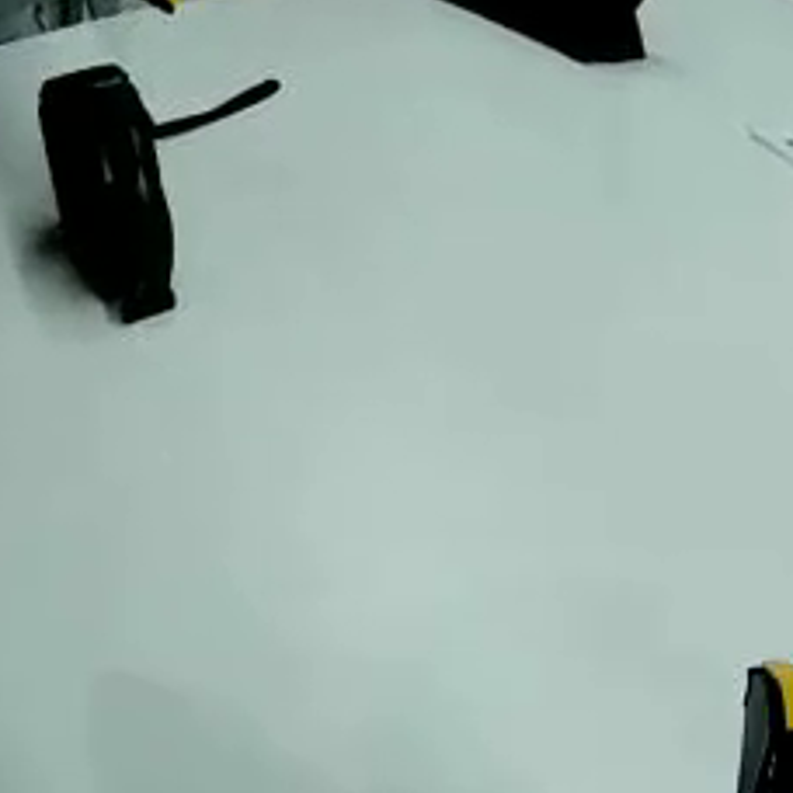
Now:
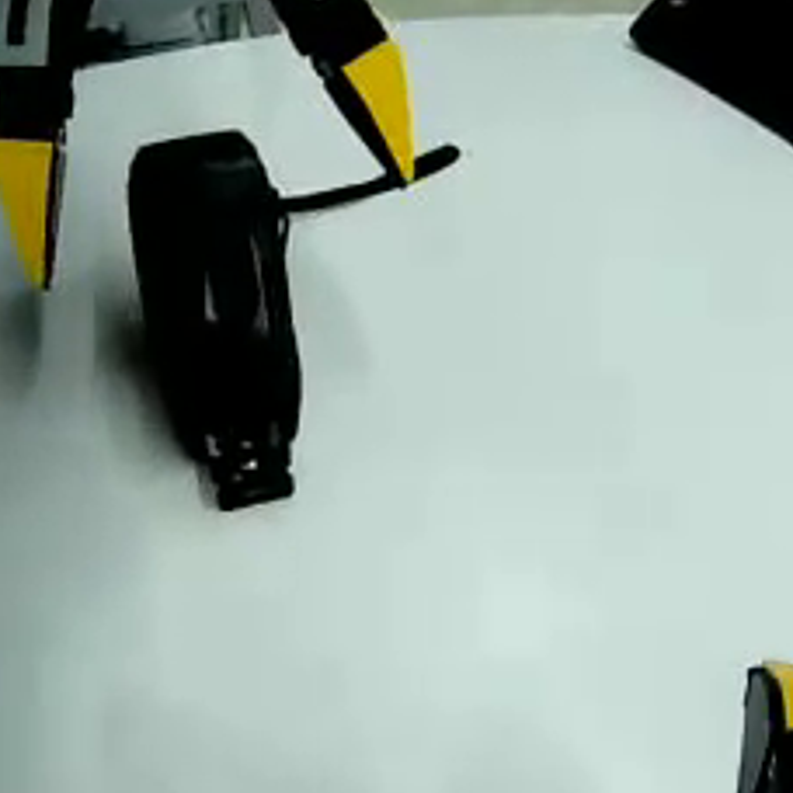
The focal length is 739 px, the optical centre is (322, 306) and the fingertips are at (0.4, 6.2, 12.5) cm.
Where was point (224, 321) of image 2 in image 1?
[116, 180]
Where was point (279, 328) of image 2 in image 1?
[155, 197]
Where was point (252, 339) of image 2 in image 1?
[136, 195]
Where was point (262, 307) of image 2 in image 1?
[141, 175]
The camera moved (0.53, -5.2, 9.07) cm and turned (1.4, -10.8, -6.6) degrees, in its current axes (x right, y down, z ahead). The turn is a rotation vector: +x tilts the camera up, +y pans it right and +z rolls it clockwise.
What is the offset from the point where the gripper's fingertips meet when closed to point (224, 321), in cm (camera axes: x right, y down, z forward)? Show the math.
In image 1: (116, 180)
Lens distortion: small
With the camera's turn undone = (116, 180) rotated by (-1.4, 10.8, 6.6) degrees = (275, 188)
Shift in y = 188 − 321 = -133 px
Pixels from centre = 188 − 306 = -118 px
Depth = (focal length × move down − pixels from centre × move ahead) / shift = (739 × (-5.2) − (-118) × 9.07) / (-133) = (-3842.8 − (-1070.26)) / (-133) = -2772.54 / (-133) = 20.8 cm
Right of the camera = (x − centre x) × depth / focal length = (224 − 322) × 20.8 / 739 = -2.8 cm
Down from the camera = (y − centre y) × depth / focal length = (321 − 306) × 20.8 / 739 = 0.4 cm
From the fingertips = (right, down, depth) − fingertips = (-2.8, 0.4, 20.8) − (0.4, 6.2, 12.5) = (-3.2, -5.8, 8.3) cm
Would closing now pinch that exact spot? no
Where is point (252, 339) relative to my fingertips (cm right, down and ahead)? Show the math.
In image 1: (136, 195)
Lens distortion: small
With the camera's turn undone = (136, 195) rotated by (-1.4, 10.8, 6.6) degrees = (292, 204)
Shift in y = 204 − 339 = -135 px
Pixels from centre = 204 − 306 = -102 px
Depth = (focal length × move down − pixels from centre × move ahead) / shift = (739 × (-5.2) − (-102) × 9.07) / (-135) = (-3842.8 − (-925.14)) / (-135) = -2917.66 / (-135) = 21.6 cm
Right of the camera = (x − centre x) × depth / focal length = (252 − 322) × 21.6 / 739 = -2.0 cm
Down from the camera = (y − centre y) × depth / focal length = (339 − 306) × 21.6 / 739 = 1.0 cm
From the fingertips = (right, down, depth) − fingertips = (-2.0, 1.0, 21.6) − (0.4, 6.2, 12.5) = (-2.4, -5.2, 9.1) cm
Would closing now pinch that exact spot? no
